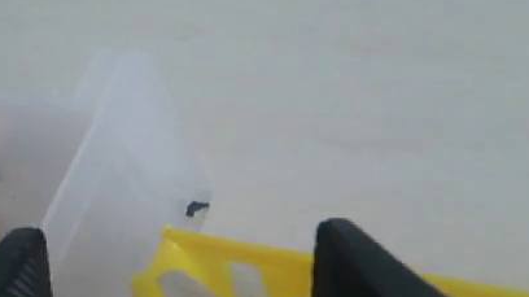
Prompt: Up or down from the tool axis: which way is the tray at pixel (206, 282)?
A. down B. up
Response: A

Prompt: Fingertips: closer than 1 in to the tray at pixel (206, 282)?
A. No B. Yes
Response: A

